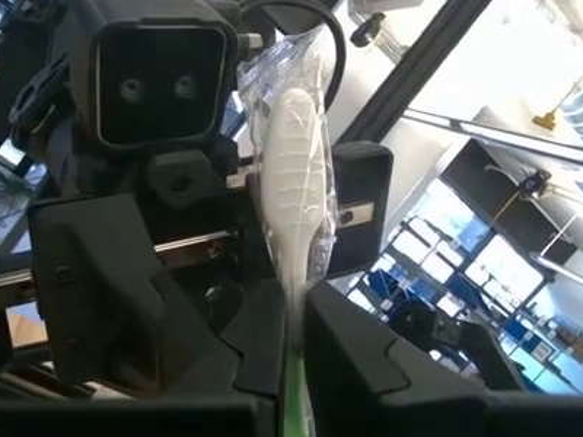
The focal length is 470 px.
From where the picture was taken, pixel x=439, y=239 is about 207 in away.
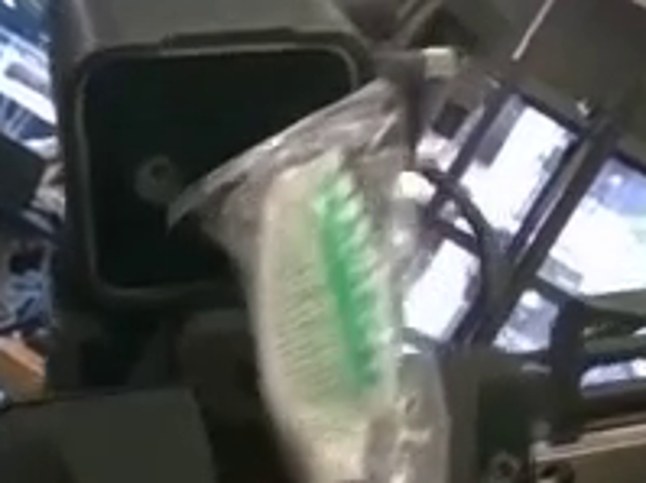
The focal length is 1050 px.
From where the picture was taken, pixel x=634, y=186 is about 181 in away.
